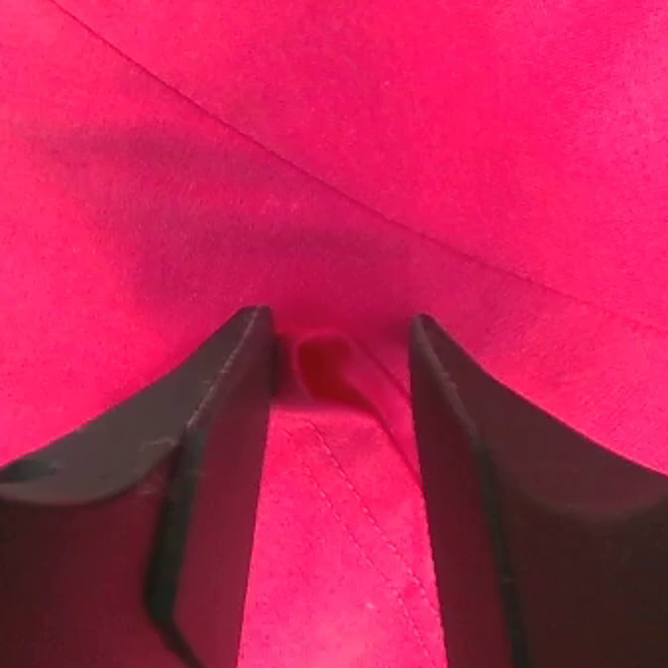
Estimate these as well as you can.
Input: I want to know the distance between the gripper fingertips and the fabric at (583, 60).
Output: About 0.066 metres from the fabric at (583, 60).
